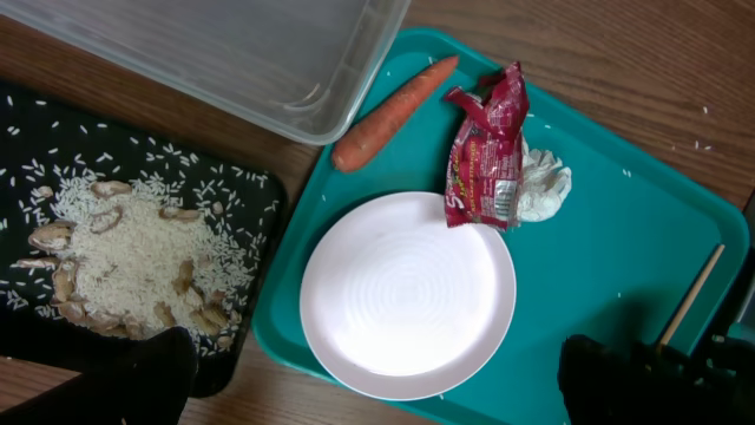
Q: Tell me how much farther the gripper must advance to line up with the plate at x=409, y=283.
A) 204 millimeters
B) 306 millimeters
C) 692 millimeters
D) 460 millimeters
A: A)
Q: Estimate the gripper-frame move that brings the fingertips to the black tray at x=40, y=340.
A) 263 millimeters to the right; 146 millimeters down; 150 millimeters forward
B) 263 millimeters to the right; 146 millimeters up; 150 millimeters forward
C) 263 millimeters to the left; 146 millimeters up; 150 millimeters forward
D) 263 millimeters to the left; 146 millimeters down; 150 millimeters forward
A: D)
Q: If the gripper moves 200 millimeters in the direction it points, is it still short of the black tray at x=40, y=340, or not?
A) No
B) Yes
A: A)
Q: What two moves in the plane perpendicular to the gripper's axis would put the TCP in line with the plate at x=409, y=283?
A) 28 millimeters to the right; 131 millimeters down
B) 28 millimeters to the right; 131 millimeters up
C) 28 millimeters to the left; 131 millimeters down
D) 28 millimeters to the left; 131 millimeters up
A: A)
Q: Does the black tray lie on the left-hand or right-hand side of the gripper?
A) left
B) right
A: A)
